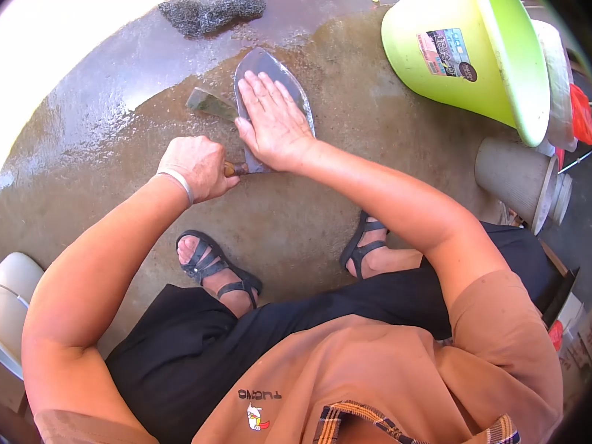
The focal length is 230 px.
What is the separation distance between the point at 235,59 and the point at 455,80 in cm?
36.4

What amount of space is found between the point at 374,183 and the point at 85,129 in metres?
0.495

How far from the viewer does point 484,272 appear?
16.2 centimetres

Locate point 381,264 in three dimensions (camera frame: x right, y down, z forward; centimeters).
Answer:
(18.7, 9.0, 46.0)

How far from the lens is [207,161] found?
0.865 ft

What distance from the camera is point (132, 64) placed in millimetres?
244

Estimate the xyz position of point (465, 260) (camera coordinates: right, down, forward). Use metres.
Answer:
(0.174, 0.037, 0.181)

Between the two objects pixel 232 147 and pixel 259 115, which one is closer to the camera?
pixel 259 115

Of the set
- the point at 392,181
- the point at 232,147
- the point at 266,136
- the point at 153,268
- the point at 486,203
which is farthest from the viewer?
the point at 486,203

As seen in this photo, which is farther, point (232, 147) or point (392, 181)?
point (232, 147)

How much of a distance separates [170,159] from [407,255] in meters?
0.448

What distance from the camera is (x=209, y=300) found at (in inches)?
12.74

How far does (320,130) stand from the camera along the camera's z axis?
410 mm

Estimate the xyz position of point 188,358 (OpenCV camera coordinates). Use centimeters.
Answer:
(-9.9, 13.0, 16.9)

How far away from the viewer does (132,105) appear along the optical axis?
0.914 ft

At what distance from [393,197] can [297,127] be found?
0.161 meters

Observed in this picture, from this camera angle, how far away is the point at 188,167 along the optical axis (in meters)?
0.252

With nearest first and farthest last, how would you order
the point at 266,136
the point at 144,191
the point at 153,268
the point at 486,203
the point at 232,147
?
the point at 144,191, the point at 266,136, the point at 232,147, the point at 153,268, the point at 486,203

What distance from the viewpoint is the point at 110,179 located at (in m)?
0.321

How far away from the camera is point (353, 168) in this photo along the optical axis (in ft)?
0.876

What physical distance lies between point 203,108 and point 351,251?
0.439 metres

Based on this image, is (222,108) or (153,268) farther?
(153,268)

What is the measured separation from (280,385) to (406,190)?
24.4 cm
